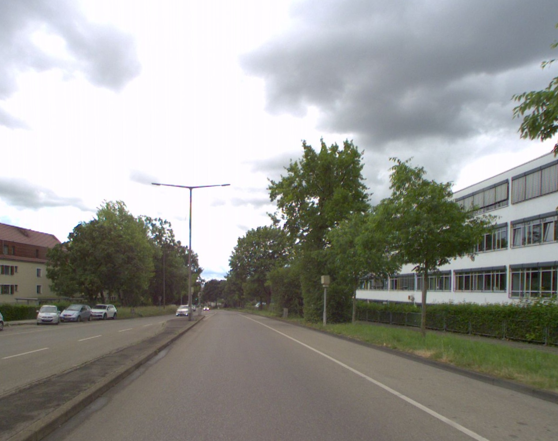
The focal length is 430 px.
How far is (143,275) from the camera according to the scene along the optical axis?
58.8 m

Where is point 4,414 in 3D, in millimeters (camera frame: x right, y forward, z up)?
(-3582, 4865, -2446)

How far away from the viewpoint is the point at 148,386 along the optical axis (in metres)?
7.33

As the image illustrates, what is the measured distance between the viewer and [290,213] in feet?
102

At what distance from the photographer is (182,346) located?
14574 mm

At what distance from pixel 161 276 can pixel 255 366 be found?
70952 millimetres

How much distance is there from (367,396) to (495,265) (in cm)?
3833

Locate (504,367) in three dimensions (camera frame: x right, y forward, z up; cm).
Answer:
(437, 861, -287)

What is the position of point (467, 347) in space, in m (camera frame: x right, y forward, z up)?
(4.90, 11.55, -3.35)

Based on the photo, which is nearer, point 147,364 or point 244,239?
point 147,364

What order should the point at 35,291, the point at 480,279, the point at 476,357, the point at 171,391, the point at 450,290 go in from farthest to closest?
1. the point at 35,291
2. the point at 450,290
3. the point at 480,279
4. the point at 476,357
5. the point at 171,391

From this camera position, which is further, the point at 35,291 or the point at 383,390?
the point at 35,291

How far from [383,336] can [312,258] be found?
13253mm

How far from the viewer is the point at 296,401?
6.33 m

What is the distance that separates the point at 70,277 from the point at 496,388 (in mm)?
46661

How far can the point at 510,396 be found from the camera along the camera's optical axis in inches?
275

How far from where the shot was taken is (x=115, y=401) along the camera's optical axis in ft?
19.9

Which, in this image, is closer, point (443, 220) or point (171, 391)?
point (171, 391)

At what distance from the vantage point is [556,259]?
34.2 metres

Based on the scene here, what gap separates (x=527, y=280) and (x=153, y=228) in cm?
5961

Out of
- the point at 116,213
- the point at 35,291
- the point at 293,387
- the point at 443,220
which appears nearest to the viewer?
the point at 293,387

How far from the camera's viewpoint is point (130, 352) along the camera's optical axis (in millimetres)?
11561

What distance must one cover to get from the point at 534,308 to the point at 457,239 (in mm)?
6042
